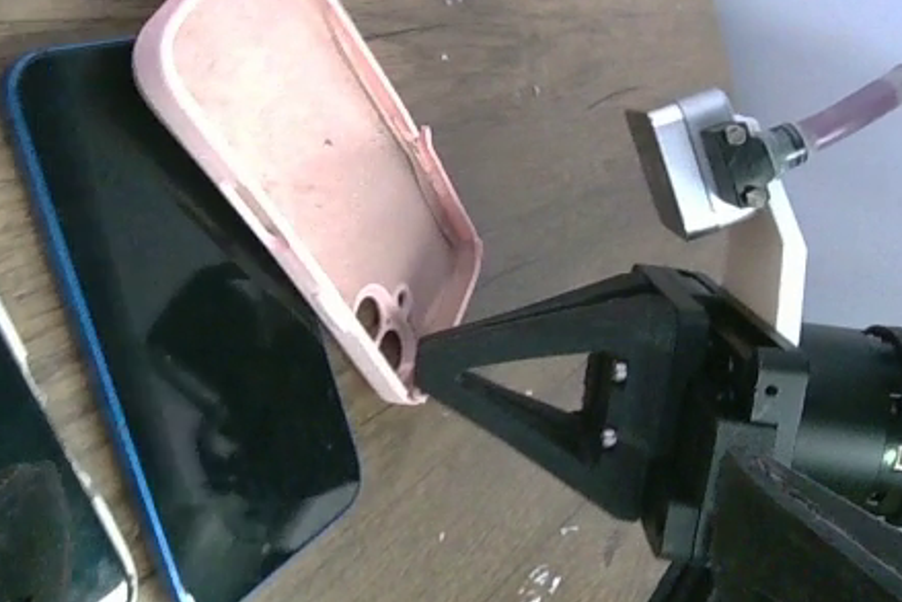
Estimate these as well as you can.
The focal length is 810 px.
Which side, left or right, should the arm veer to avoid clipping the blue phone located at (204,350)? right
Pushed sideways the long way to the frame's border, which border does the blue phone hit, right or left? right
